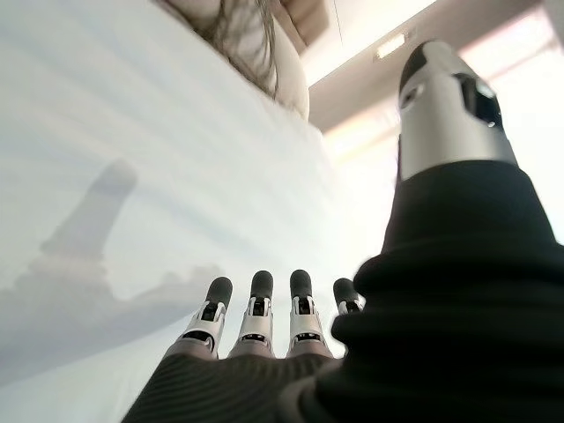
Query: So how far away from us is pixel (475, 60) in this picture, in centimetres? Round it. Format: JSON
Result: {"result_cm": 201}
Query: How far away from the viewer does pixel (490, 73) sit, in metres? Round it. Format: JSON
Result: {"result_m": 2.00}
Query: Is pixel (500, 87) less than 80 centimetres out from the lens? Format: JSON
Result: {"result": false}
